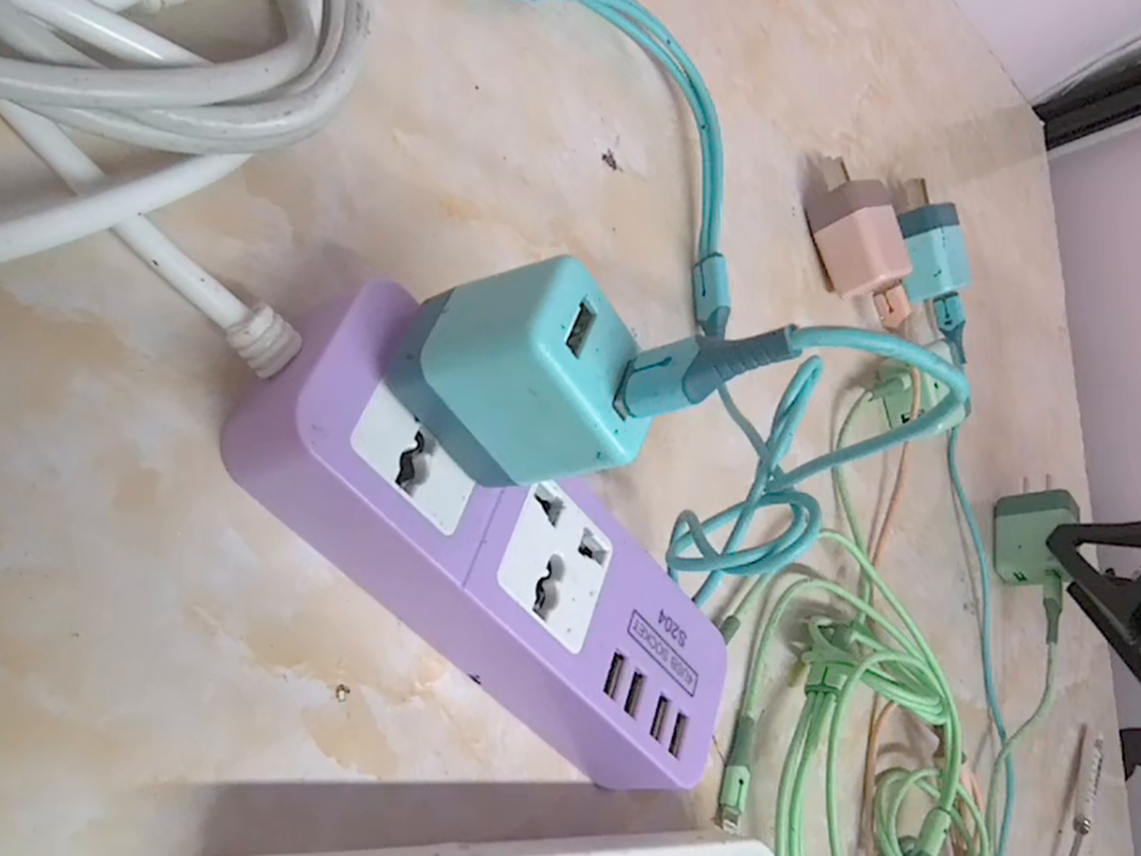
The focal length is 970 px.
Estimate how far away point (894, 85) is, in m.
0.572
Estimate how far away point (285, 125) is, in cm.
20.6
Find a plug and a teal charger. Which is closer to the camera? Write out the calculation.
Plug: pixel (849, 213), depth ~ 44.2 cm
Teal charger: pixel (514, 357), depth ~ 19.3 cm
Comparison: 19.3 < 44.2
Answer: teal charger
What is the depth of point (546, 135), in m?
0.324
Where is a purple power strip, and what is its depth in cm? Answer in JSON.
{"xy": [619, 698], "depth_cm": 26.1}
